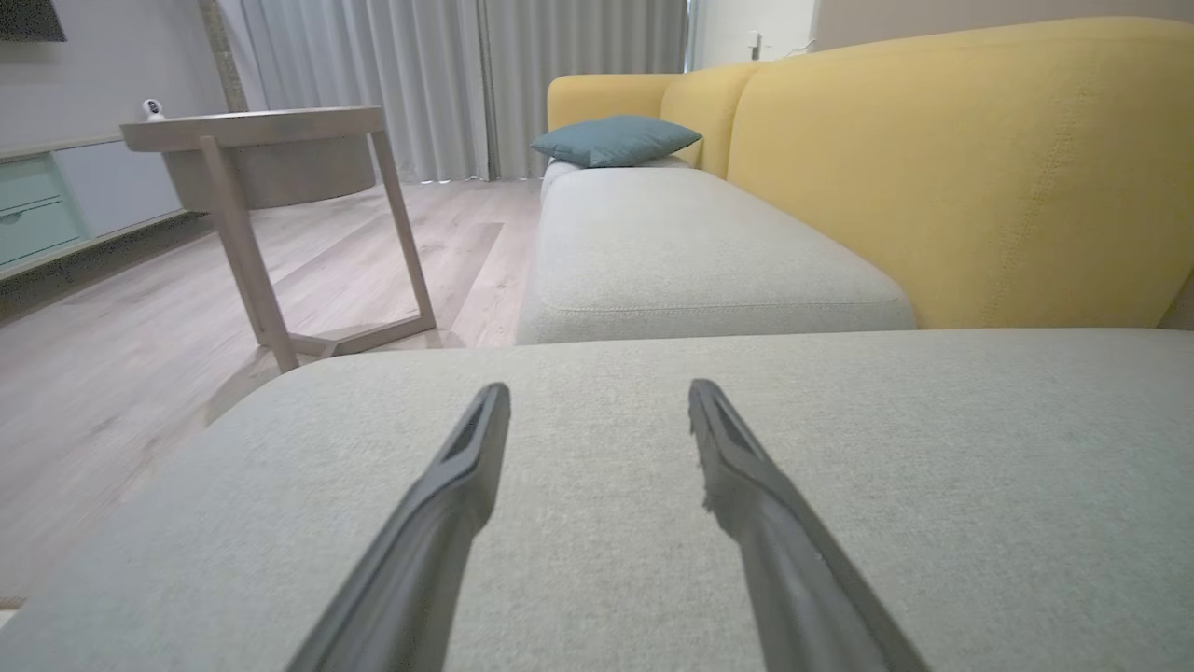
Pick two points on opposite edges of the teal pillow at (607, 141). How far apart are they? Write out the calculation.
Physical span ≈ 64.2 cm
Opposite edges: (532, 144), (700, 138)
Span in the image = √((700 - 532)² + (144 - 138)²) = 168 px
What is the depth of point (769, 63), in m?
1.34
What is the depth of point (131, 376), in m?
1.08
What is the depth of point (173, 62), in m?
2.34
